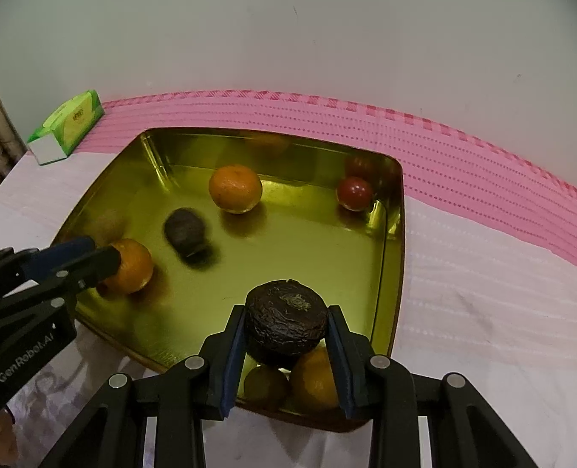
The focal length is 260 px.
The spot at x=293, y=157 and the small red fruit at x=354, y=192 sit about 6 cm from each other.
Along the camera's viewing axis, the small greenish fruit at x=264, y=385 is 12 cm out.
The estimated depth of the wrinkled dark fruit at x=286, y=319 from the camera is 10 cm.
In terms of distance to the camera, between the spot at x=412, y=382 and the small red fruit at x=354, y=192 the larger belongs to the small red fruit at x=354, y=192.
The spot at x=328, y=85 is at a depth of 31 cm.
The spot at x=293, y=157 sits 21 cm from the camera.
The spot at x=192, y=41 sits 29 cm from the camera.
